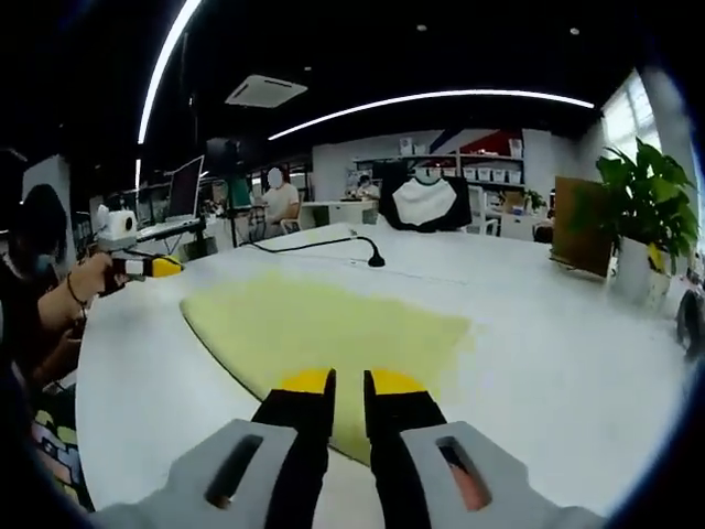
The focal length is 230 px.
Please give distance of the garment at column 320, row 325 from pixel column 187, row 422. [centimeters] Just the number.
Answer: 19.3
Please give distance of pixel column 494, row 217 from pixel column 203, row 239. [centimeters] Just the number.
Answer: 279.1
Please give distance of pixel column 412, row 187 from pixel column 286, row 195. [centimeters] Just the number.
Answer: 165.5
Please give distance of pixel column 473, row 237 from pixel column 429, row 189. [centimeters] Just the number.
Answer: 36.6
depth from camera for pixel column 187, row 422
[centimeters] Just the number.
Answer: 12.3
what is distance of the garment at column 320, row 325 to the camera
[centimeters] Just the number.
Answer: 28.0
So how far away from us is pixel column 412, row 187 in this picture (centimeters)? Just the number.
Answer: 110.0
